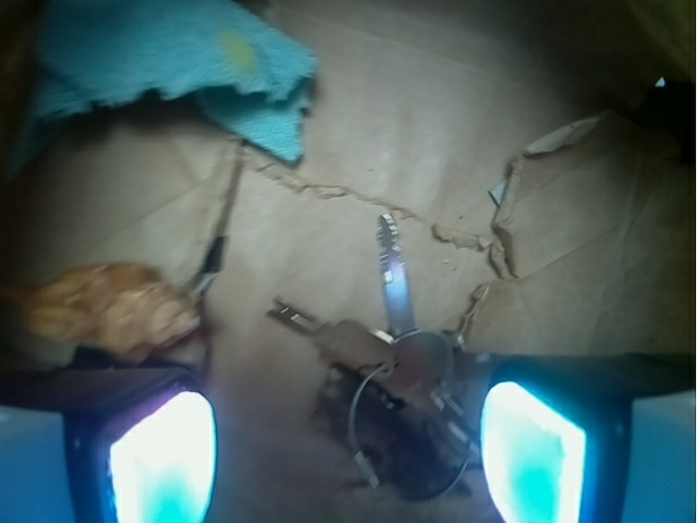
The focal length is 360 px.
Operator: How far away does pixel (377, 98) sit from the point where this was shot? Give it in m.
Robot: 0.136
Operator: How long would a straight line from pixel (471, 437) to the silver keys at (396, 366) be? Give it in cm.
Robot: 3.9
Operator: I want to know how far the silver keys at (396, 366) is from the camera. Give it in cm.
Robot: 13.5
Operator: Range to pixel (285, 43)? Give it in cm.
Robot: 11.6
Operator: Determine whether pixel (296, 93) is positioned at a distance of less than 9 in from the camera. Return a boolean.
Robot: true
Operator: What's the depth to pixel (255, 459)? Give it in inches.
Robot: 5.4
